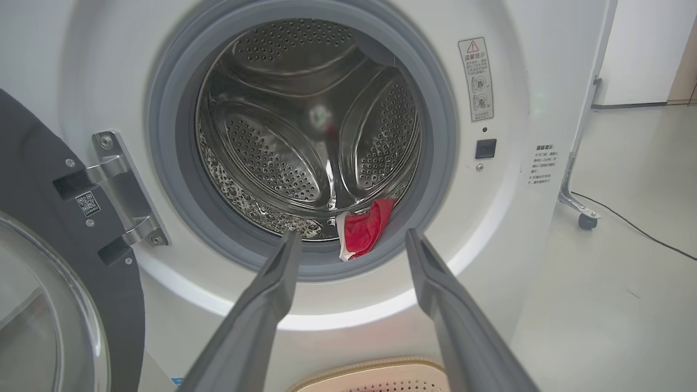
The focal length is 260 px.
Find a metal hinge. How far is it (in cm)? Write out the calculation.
Position in the image: (112, 175)
Endpoints: (93, 134), (143, 240)
Apparent span = sqrt((143 - 93)^2 + (240 - 134)^2) = 117 px
Actual span: about 11.8 cm
Depth = focal length * actual span / apparent span = 260 * 11.8 / 117 = 26.2 cm
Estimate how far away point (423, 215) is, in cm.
30.0
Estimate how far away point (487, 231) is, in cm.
30.0
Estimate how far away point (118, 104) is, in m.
0.239
